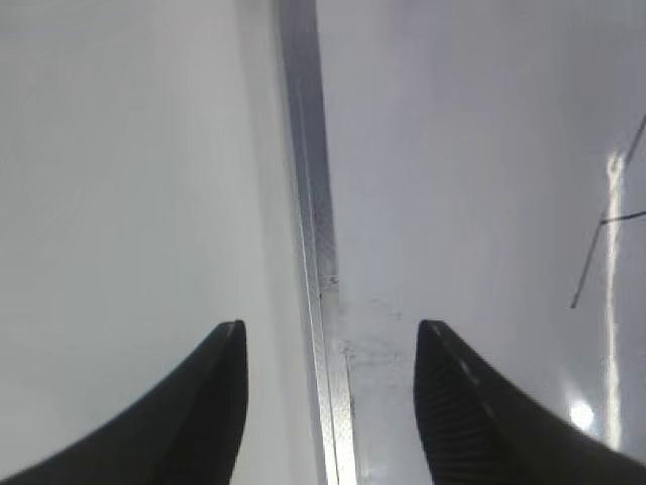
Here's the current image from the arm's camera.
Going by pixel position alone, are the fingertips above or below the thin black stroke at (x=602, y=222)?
below
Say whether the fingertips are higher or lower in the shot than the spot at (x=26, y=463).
higher
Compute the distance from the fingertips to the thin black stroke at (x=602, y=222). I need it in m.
0.206
